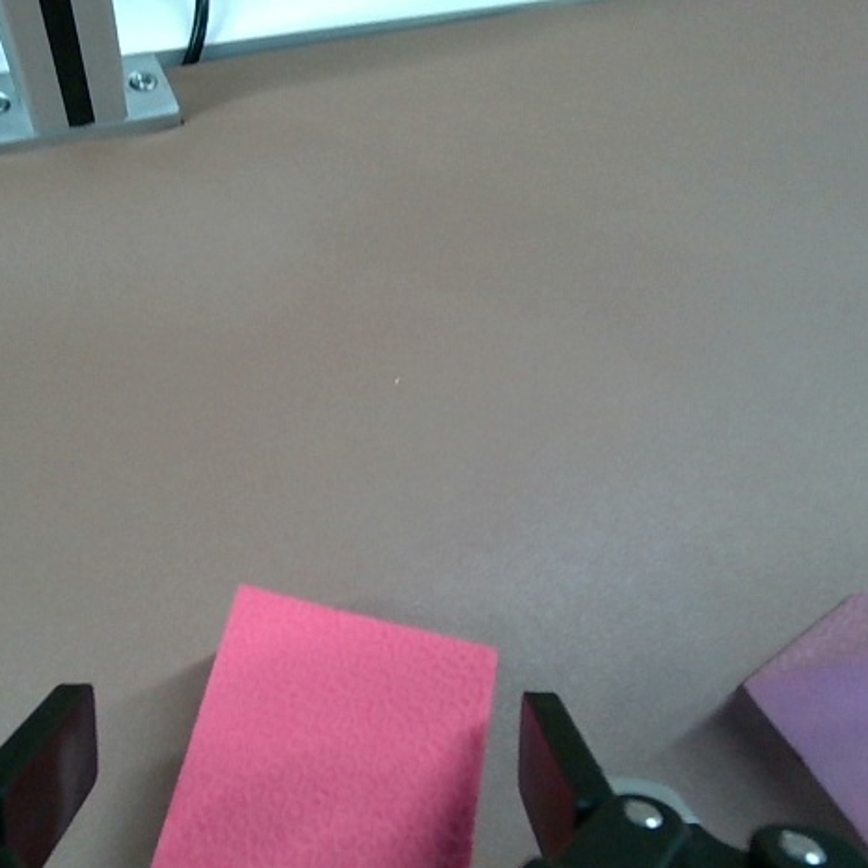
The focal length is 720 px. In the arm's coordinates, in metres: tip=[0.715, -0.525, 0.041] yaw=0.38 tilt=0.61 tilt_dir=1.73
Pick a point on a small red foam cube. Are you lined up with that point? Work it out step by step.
Small red foam cube: pixel (328, 775)
Spot straight below the gripper: (308, 727)
Error right in the picture ≈ 0.002 m
Error up in the picture ≈ -0.012 m
Picture right, in the arm's axes = (cos(yaw), sin(yaw)) = (cos(0.38), sin(0.38)) = (0.929, 0.371)
Picture up, in the arm's axes = (-sin(yaw), cos(yaw)) = (-0.371, 0.929)
Move = error right * picture right + error up * picture up = 0.002 * (0.929, 0.371) + (-0.012) * (-0.371, 0.929) = (0.006, -0.010) m
New position = tip + move = (0.715, -0.525) + (0.006, -0.010) = (0.721, -0.535) m
Length of the move = sqrt(0.006^2 + (-0.010)^2) = 0.012 m
Lined up (within 0.02 m)? 0.012 < 0.02, so yes
